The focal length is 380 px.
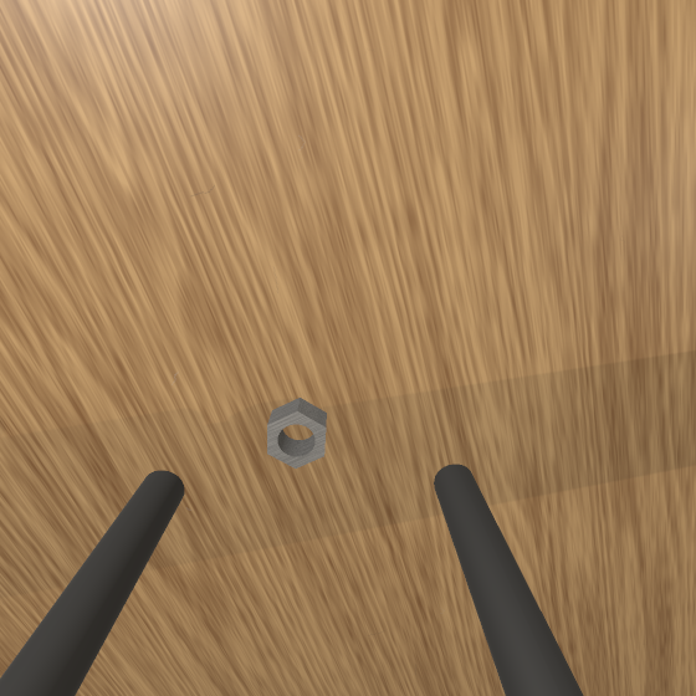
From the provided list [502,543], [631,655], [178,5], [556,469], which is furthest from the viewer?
[631,655]

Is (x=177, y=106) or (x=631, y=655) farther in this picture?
(x=631, y=655)

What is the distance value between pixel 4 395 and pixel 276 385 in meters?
0.123

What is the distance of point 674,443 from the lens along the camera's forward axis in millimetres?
193

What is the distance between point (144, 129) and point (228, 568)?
0.701 feet

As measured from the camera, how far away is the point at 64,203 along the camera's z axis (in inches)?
5.80

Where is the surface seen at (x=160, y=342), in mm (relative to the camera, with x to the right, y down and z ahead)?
(-82, -2, 167)

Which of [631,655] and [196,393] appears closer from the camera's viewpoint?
[196,393]

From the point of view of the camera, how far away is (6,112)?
0.450ft

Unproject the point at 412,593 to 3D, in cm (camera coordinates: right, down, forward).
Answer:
(3.7, 14.2, 22.1)

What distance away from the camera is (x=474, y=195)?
151 mm

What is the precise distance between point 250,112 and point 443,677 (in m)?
0.332

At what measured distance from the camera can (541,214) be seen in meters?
0.154

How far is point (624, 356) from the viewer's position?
0.176m

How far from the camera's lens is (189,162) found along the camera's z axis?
144 mm

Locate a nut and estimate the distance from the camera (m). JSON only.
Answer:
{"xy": [292, 446], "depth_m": 0.179}

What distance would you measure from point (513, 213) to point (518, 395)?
8.3 cm

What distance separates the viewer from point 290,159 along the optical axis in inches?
5.71
